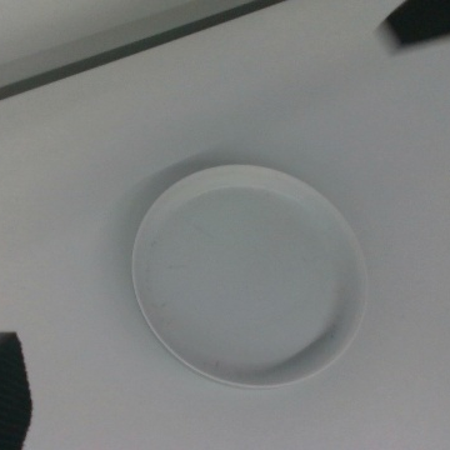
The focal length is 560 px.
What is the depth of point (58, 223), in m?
0.458
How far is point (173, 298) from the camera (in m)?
0.438
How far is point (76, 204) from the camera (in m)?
0.471
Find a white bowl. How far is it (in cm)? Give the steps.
Pixel: (249, 275)
Endpoints: (131, 276), (364, 276)
Apparent size = 364 - 131 = 233 px
Actual size ≈ 19.2 cm
Depth = focal length × actual size / apparent size = 560 × 19.2 / 233 = 46.1 cm
